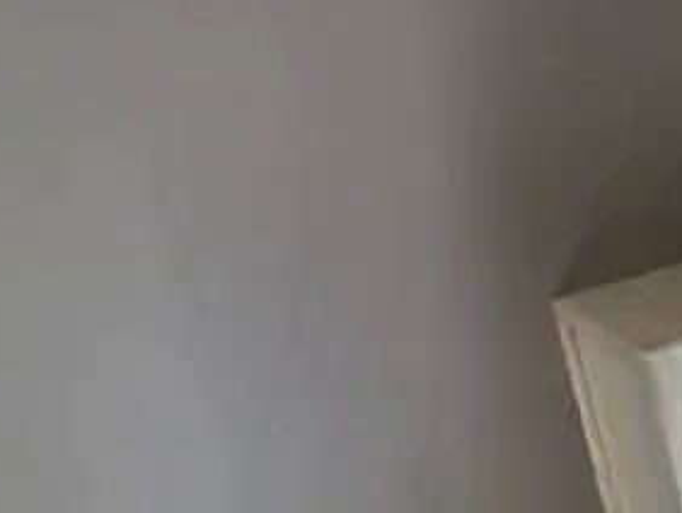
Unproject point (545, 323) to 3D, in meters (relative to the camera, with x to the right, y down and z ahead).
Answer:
(0.124, 0.041, 0.564)

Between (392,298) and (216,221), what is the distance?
0.116m

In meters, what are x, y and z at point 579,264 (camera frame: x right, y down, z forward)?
(0.144, 0.005, 0.562)

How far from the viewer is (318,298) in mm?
572

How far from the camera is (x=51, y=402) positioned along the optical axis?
0.581 meters

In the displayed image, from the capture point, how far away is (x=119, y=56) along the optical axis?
575 mm

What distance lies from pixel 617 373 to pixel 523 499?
172 mm

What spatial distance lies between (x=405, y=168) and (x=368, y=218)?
0.037 metres

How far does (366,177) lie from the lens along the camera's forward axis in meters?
0.568

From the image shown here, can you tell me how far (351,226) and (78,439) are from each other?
21.4cm

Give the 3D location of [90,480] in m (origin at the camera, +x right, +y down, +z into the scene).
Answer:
(-0.155, 0.139, 0.580)

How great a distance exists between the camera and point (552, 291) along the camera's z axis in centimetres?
56.3

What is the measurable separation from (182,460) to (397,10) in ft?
0.986

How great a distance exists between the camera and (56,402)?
1.904 feet

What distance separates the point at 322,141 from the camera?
56.9cm

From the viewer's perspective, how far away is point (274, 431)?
57.5 centimetres

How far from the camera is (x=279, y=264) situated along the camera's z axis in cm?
57.2

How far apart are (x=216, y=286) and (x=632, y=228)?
0.253 m
